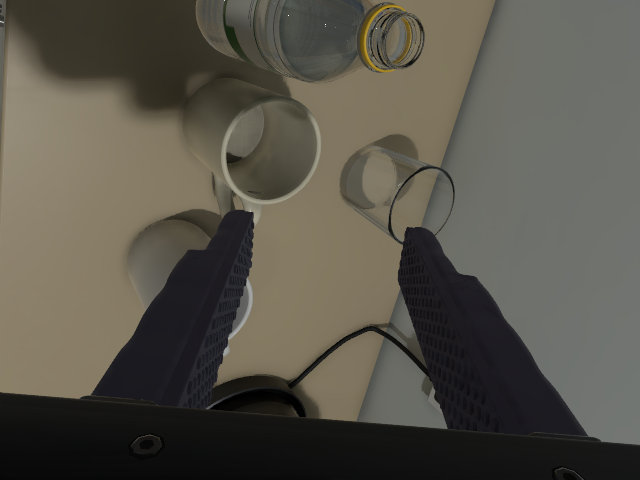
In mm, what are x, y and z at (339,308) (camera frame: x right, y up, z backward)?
(23, -82, -605)

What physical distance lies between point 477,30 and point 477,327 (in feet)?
1.631

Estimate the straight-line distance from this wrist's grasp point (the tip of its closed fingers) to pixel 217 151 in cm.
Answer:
17.1

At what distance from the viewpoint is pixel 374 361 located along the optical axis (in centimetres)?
68.3

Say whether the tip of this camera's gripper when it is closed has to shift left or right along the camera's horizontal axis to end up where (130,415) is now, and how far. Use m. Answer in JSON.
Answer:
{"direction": "left", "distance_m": 0.031}

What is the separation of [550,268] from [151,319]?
1.480 feet

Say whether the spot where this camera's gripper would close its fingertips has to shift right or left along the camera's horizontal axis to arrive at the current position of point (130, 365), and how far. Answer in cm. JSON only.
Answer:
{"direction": "left", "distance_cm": 4.1}

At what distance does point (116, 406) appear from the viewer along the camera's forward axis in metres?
0.075

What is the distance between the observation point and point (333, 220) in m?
0.545

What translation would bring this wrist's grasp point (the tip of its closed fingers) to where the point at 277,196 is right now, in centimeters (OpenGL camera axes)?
(-3.5, 3.6, -17.6)

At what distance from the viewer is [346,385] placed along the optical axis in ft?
2.205

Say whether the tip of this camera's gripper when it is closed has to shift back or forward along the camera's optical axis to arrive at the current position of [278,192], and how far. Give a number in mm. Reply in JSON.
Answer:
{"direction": "forward", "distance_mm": 182}

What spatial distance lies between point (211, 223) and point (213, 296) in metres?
0.345

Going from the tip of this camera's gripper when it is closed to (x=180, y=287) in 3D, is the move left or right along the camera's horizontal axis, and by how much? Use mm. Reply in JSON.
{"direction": "left", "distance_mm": 40}

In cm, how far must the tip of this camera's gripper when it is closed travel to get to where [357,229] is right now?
36.3

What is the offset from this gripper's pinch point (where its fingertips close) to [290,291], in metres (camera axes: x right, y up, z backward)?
(-0.035, -0.054, -0.346)

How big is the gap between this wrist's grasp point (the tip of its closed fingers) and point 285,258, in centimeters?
32.6

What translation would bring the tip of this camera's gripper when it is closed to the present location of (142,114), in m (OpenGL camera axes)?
(-0.142, 0.101, -0.190)

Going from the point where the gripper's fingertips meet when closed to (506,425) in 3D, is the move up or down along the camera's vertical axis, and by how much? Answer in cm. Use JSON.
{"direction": "down", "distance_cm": 3.3}

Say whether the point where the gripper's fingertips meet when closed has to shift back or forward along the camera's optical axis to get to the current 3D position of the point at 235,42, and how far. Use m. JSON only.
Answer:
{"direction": "forward", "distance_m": 0.130}
